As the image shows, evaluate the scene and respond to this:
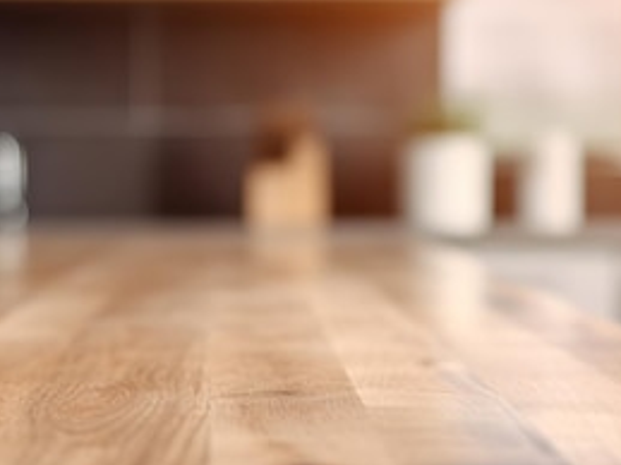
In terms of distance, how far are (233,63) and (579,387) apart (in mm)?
3410

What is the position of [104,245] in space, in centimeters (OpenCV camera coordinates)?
(-38, 2, 316)

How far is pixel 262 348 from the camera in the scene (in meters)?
1.28

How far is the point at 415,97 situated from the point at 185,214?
0.66 m

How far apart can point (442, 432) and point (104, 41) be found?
11.9ft

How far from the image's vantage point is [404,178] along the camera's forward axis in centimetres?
428

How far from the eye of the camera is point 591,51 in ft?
14.8

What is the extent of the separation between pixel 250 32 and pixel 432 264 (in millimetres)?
2079

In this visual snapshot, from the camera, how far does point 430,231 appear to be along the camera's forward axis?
3921 millimetres

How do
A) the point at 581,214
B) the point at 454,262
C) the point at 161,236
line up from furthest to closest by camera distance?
the point at 581,214 > the point at 161,236 > the point at 454,262

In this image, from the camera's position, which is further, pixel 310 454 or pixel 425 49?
pixel 425 49

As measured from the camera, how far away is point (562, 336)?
53.3 inches

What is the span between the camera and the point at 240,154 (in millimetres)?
4435

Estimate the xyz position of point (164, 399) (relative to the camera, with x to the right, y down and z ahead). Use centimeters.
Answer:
(-8, 10, 100)

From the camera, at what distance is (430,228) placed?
399cm

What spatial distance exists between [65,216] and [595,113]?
1394 millimetres

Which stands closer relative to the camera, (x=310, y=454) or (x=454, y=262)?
(x=310, y=454)

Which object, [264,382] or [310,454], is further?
[264,382]

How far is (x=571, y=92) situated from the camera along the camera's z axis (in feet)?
14.9

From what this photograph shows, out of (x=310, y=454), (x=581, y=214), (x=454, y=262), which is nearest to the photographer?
(x=310, y=454)

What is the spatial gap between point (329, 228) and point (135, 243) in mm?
839

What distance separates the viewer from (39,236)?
372cm

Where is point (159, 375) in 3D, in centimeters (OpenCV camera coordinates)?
(-10, 9, 112)
